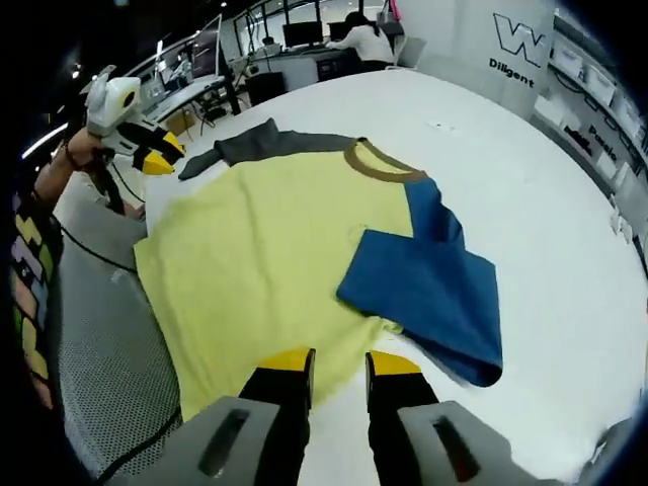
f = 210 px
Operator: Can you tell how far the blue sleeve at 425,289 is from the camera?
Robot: 0.183 metres
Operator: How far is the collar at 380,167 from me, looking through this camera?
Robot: 0.288 metres
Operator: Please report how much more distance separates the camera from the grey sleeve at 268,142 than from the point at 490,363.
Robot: 0.216 metres
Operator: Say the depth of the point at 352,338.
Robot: 0.175 metres
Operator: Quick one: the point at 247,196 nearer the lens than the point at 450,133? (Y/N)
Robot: Y
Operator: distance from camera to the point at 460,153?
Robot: 0.317 metres
